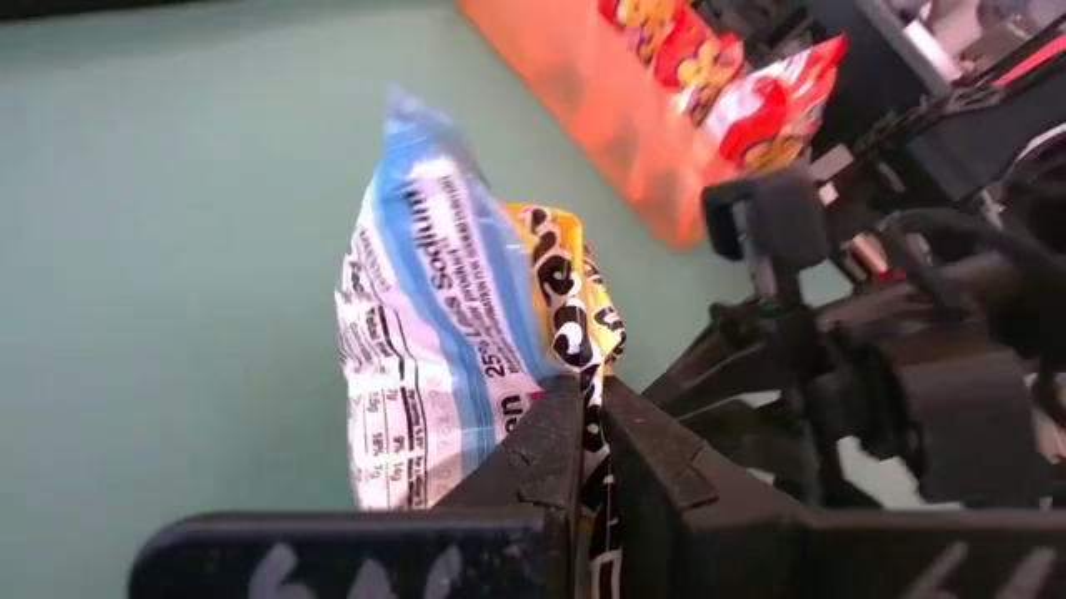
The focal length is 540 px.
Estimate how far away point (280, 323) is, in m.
0.18
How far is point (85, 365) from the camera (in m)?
0.14
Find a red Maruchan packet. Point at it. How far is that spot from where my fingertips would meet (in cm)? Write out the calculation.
Where the fingertips would meet: at (587, 398), depth: about 11.0 cm
Red Maruchan packet: at (763, 118), depth: about 31.8 cm
Forward = object depth - fingertip depth = 31.8 - 11.0 = 20.8 cm
Right of the fingertips: about 12.4 cm
Down from the fingertips: about -12.9 cm
Straight-line distance = sqrt(forward^2 + right^2 + down^2) = sqrt(20.8^2 + 12.4^2 + (-12.9)^2) = 27.4 cm
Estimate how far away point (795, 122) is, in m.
0.32
